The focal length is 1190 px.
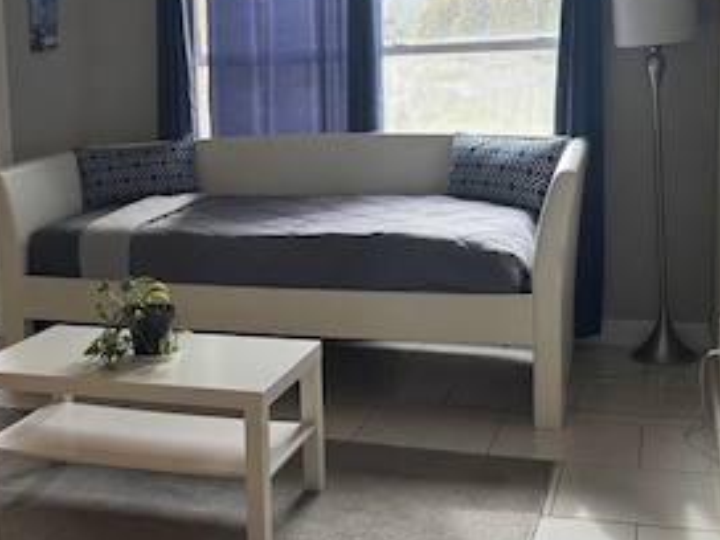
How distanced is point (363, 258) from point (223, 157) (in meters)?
1.44

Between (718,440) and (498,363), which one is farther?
(498,363)

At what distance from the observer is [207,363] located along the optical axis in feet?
10.9

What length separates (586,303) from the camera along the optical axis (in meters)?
5.17

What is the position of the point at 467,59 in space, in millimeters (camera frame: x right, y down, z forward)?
(468, -936, 5380)

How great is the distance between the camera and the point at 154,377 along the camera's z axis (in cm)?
317

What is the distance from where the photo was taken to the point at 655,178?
502 centimetres

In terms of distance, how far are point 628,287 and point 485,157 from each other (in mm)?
839

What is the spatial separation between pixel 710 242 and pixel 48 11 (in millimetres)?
3155

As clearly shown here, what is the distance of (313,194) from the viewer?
5.33m

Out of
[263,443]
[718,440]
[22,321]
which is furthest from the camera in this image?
[22,321]

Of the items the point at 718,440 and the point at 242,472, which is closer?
the point at 242,472

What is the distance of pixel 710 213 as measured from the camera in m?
5.01

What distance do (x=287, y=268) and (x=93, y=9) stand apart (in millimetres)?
2208

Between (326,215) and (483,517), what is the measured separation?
5.53 feet

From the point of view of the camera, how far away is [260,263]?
437cm

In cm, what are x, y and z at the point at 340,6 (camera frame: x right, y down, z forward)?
(-9, -117, 531)

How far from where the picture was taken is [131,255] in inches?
178

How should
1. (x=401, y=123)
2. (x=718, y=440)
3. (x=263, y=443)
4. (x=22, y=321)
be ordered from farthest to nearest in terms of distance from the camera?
1. (x=401, y=123)
2. (x=22, y=321)
3. (x=718, y=440)
4. (x=263, y=443)

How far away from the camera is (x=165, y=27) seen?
557 centimetres

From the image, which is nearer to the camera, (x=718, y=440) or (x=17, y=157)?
(x=718, y=440)

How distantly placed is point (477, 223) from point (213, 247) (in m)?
0.97

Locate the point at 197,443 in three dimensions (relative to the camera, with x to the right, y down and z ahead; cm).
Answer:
(-45, 48, 327)
